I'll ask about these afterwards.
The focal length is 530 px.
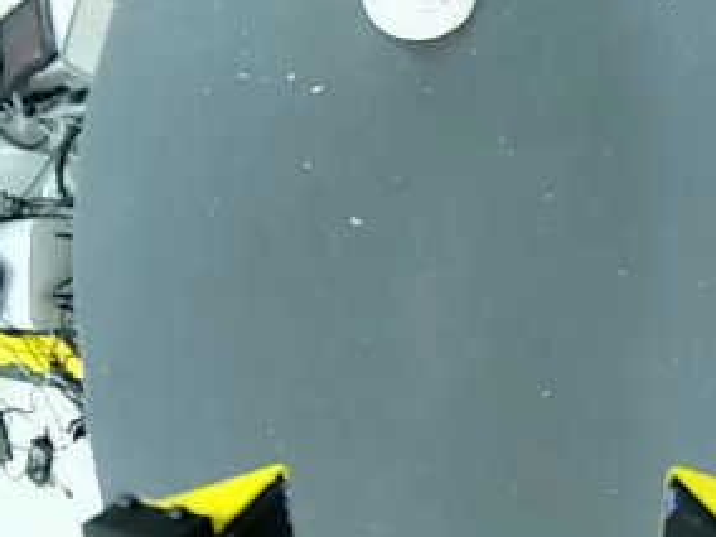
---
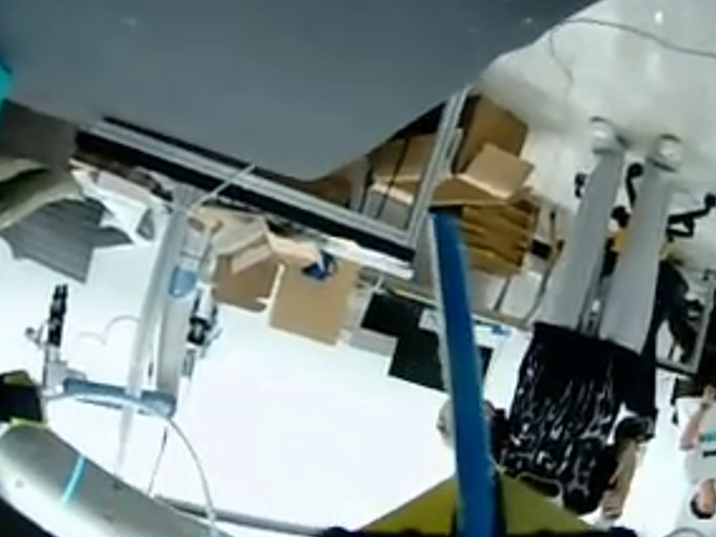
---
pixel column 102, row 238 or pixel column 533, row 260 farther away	pixel column 533, row 260
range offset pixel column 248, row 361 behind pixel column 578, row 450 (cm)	154.9
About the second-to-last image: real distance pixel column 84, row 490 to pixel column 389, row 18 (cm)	152.7
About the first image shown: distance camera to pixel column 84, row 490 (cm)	131.5
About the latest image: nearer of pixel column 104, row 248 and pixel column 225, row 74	pixel column 225, row 74
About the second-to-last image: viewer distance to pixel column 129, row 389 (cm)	38.2
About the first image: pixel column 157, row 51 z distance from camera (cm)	38.6
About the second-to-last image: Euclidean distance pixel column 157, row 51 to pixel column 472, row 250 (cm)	29.8
